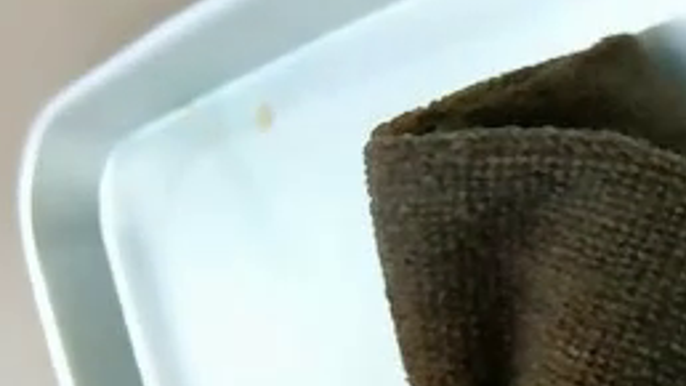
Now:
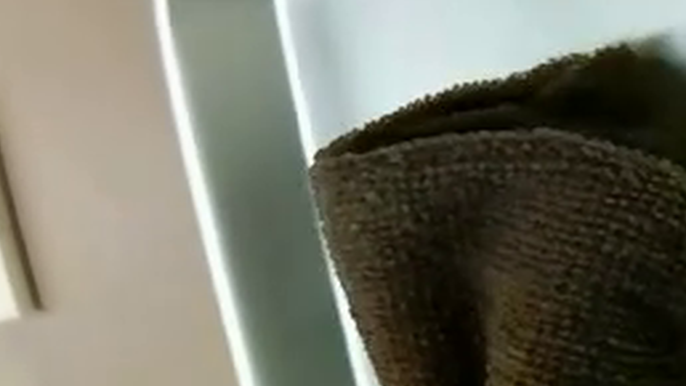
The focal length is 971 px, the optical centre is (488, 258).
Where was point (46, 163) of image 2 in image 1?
out of view
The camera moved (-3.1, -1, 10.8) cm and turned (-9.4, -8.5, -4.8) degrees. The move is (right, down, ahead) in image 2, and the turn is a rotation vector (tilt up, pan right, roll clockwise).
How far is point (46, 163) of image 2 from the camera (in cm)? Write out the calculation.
In image 1: out of view, so can't triangulate
Estimated depth ≈ 39.5 cm
